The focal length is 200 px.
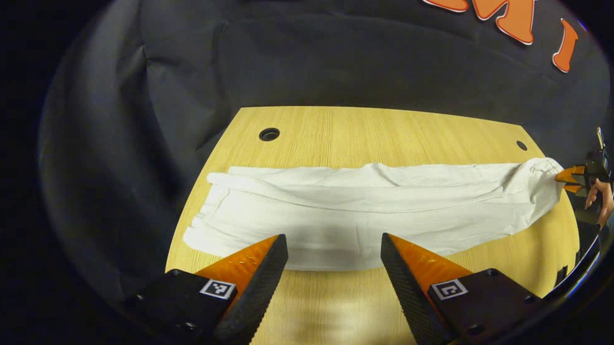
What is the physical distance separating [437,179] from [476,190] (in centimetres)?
11.1

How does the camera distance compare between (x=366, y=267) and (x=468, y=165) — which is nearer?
(x=366, y=267)

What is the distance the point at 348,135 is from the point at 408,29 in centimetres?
36.6

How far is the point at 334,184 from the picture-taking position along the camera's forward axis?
1.316 ft

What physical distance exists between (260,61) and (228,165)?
13.61 inches

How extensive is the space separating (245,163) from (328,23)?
44.3 centimetres

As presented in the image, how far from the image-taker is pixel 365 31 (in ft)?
1.134

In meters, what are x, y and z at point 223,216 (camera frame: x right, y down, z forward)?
(-0.168, 0.101, 0.364)

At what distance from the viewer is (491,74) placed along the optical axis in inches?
12.80

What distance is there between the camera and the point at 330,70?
48.4 cm

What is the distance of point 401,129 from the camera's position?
525 millimetres

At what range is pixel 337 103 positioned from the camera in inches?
23.77

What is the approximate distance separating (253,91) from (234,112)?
0.125 meters

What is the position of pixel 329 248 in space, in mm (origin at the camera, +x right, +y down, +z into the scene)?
(34, 145, 309)

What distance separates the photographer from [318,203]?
36.8 centimetres

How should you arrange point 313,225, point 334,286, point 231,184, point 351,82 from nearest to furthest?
point 334,286 < point 313,225 < point 231,184 < point 351,82

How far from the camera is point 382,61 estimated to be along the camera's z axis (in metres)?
0.419

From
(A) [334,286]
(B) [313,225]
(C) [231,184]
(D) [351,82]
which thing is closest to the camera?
(A) [334,286]

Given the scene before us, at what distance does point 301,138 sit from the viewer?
1.727 feet

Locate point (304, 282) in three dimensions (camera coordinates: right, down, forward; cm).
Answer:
(-1.1, 20.2, 27.4)

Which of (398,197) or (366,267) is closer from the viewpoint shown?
(366,267)

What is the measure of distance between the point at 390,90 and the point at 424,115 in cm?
17.7

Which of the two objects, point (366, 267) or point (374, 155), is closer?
point (366, 267)
